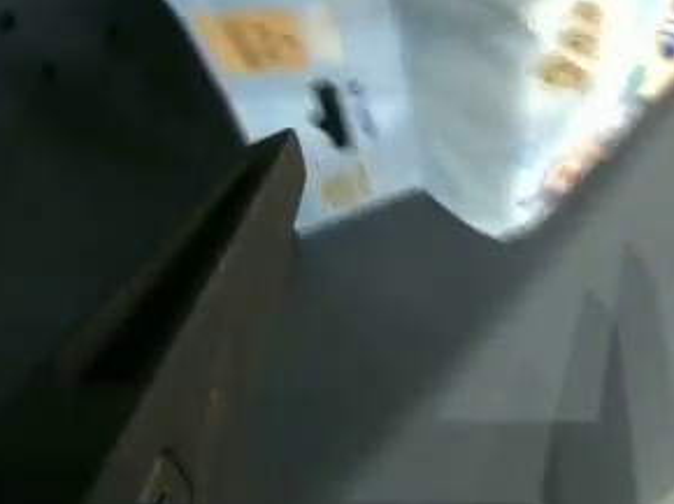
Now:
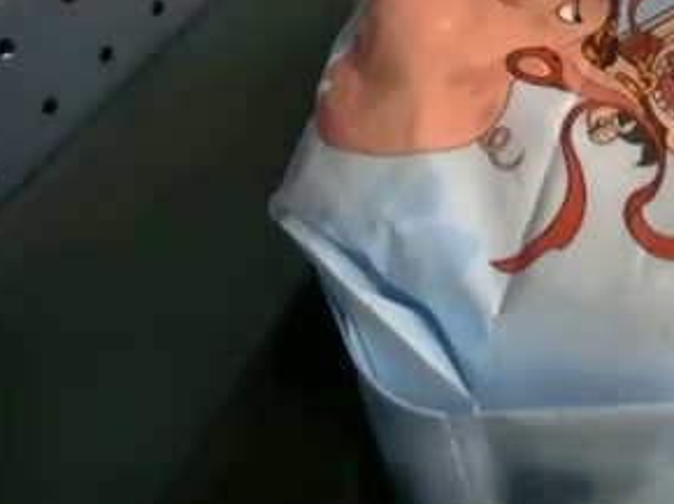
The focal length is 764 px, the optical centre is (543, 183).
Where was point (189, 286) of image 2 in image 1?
hidden
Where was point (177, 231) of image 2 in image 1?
hidden
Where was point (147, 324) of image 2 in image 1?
hidden
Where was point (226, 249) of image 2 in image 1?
hidden
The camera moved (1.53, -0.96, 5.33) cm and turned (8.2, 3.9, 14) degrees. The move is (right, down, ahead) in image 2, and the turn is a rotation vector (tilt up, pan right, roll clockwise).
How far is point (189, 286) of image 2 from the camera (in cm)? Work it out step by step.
In image 1: hidden, so can't triangulate
Depth ≈ 21.9 cm
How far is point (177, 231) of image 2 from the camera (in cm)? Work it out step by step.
In image 1: hidden, so can't triangulate
Depth ≈ 22.8 cm
